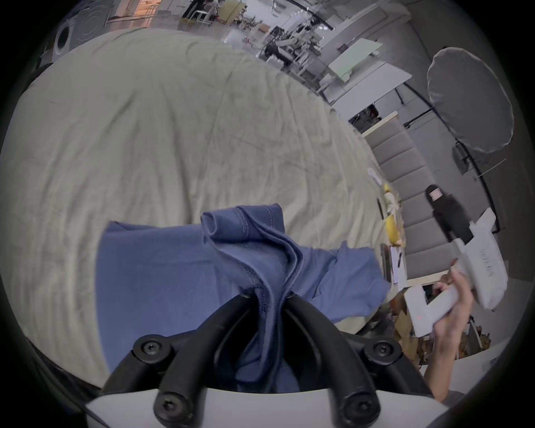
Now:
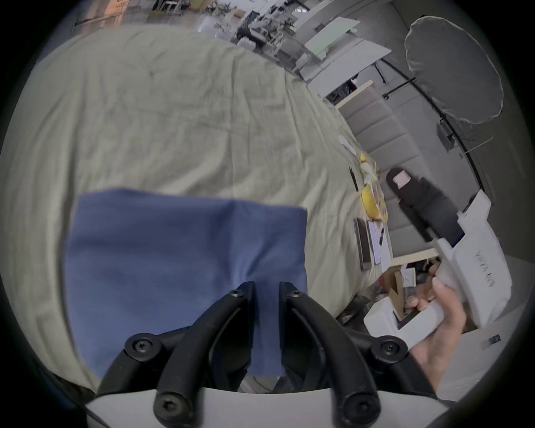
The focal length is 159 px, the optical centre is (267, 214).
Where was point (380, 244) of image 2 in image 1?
[398, 266]
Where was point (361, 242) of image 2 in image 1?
[386, 263]
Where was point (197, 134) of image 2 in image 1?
[287, 172]
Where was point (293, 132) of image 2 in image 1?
[341, 169]
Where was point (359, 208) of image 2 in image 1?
[383, 234]
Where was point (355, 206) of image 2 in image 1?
[381, 233]
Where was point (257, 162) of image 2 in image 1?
[325, 199]
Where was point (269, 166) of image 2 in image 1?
[331, 201]
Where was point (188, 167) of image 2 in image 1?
[288, 202]
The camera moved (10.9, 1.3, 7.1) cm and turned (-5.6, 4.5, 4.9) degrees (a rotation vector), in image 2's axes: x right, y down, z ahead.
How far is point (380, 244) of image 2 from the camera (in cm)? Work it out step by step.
In image 1: (398, 266)
Lens distortion: too large to triangulate
Depth by eye ~ 53.2 cm
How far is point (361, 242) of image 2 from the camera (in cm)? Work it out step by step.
In image 1: (386, 263)
Lens distortion: too large to triangulate
Depth by eye ~ 40.5 cm
